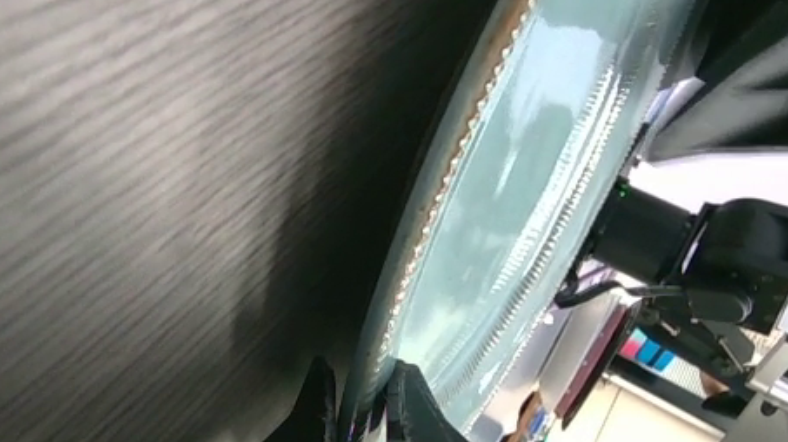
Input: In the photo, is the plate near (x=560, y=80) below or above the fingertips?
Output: above
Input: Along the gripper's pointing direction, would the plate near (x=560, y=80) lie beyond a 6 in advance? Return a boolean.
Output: false
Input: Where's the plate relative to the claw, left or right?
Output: right
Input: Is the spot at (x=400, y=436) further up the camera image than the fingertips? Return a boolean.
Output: false
